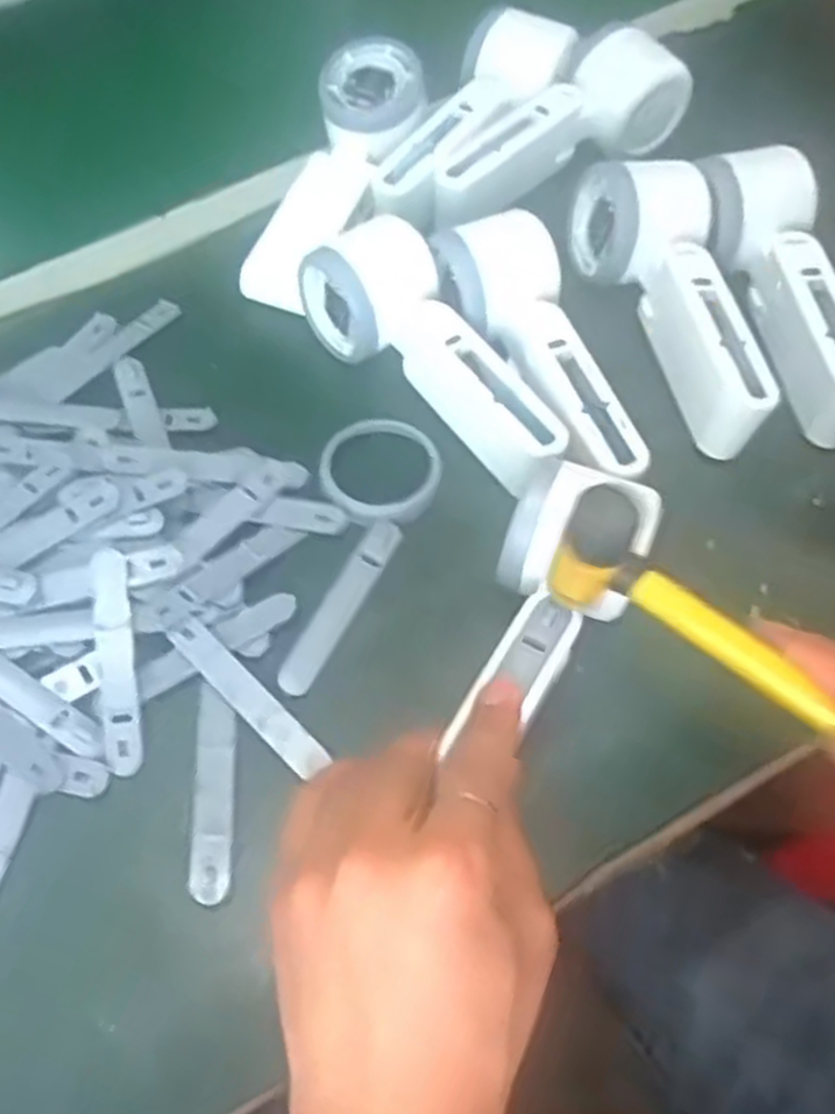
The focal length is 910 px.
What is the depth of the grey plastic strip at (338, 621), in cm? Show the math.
Opposite edges: (391, 523), (284, 694)
True span ≈ 8.9 cm
Apparent span = √((391 - 284)² + (694 - 523)²) = 202 px
Distance from the camera = focal length · true span / apparent span = 910 · 8.9 / 202 = 40.1 cm
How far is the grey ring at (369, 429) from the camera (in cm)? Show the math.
Opposite edges: (317, 473), (441, 473)
True span ≈ 6.0 cm
Apparent span = 441 - 317 = 124 px
Distance from the camera = focal length · true span / apparent span = 910 · 6.0 / 124 = 44.0 cm
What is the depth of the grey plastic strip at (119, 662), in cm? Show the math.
Opposite edges: (105, 549), (125, 777)
True span ≈ 9.6 cm
Apparent span = √((125 - 105)² + (777 - 549)²) = 229 px
Distance from the camera = focal length · true span / apparent span = 910 · 9.6 / 229 = 38.1 cm
